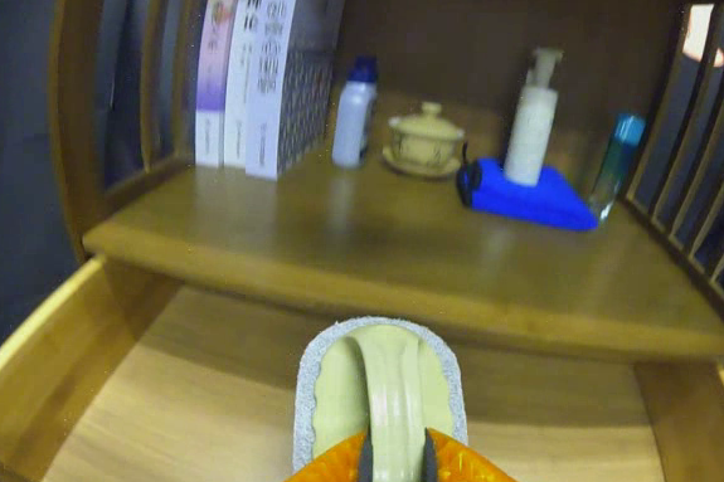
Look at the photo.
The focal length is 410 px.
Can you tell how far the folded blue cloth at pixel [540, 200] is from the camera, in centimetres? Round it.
Approx. 39cm.
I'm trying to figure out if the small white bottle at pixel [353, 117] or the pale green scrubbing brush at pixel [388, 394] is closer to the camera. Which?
The pale green scrubbing brush.
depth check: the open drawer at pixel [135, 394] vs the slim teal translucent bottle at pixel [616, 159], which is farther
The slim teal translucent bottle.
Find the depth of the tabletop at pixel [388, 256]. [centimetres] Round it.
Approx. 29cm.
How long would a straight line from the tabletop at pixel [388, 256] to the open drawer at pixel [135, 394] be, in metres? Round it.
Approx. 0.24m.
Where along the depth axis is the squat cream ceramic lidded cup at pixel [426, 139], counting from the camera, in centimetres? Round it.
Approx. 40cm.
